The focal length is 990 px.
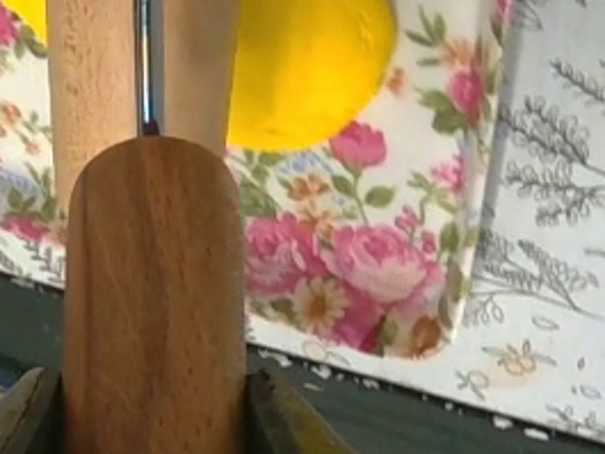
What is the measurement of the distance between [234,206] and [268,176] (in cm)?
13.3

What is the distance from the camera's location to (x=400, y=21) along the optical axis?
0.784ft

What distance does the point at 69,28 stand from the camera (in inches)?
7.37

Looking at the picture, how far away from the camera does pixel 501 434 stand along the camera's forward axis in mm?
297

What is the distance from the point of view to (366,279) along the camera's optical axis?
28.7cm

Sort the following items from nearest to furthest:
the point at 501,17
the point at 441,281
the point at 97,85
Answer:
the point at 97,85, the point at 501,17, the point at 441,281

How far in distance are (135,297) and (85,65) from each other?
0.075 meters

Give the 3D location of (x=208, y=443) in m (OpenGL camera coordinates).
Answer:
(-0.012, -0.026, -0.118)

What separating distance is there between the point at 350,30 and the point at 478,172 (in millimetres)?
48

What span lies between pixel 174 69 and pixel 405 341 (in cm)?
12.8

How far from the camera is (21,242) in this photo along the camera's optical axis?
357mm

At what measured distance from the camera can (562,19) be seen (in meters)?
0.227

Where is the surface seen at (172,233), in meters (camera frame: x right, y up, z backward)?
(-0.018, -0.001, -0.137)

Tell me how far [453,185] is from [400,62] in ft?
0.115

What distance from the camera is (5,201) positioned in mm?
343

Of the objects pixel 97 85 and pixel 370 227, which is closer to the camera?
pixel 97 85

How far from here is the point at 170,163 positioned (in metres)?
0.146

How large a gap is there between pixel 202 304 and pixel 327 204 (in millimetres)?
149

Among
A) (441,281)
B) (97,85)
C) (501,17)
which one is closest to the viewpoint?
(97,85)

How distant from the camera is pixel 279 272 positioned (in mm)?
301

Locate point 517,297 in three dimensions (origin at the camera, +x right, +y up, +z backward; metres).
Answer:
(0.055, -0.019, -0.270)

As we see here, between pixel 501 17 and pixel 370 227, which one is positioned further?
pixel 370 227
